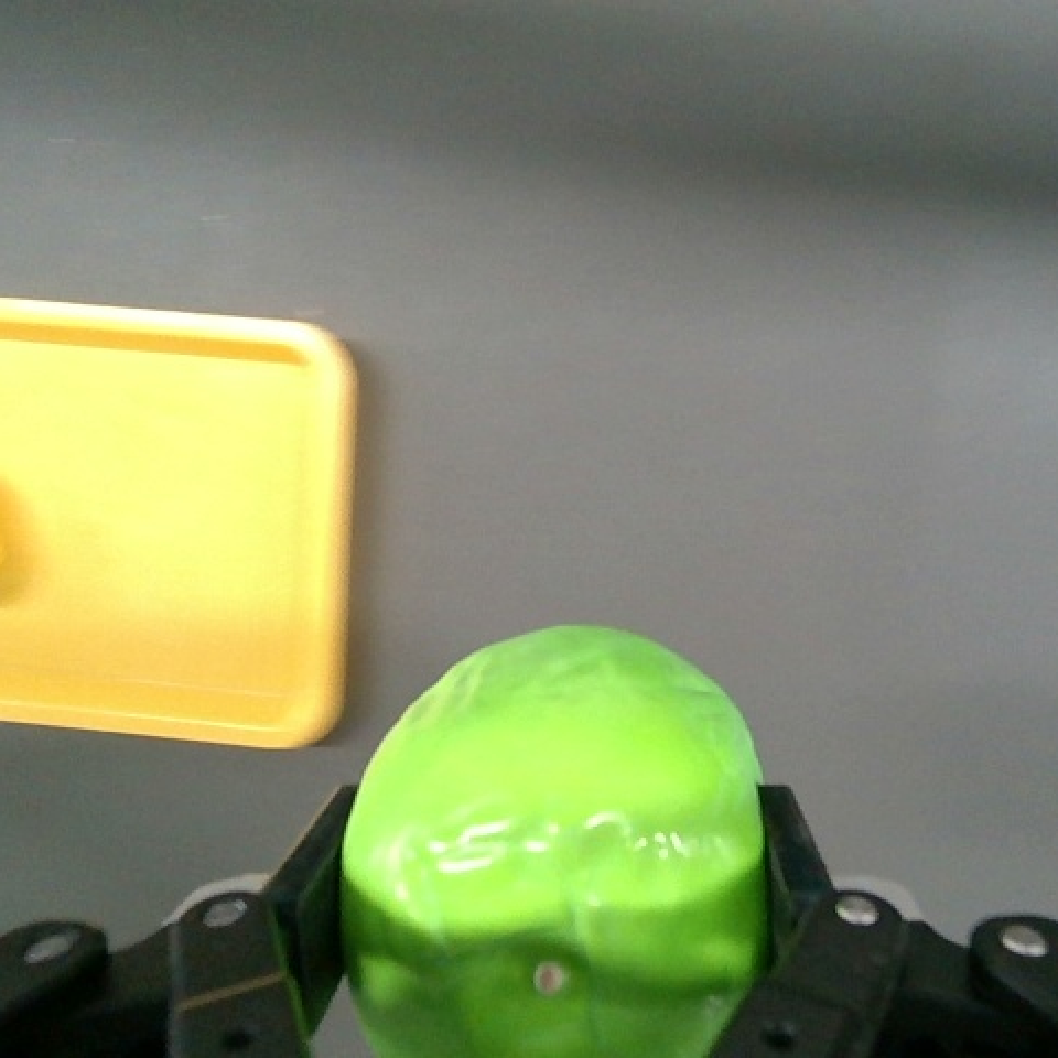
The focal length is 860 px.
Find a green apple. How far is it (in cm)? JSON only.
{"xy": [556, 838], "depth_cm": 11.8}
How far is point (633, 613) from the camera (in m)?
0.543
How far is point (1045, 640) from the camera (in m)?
0.538
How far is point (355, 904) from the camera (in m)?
0.126
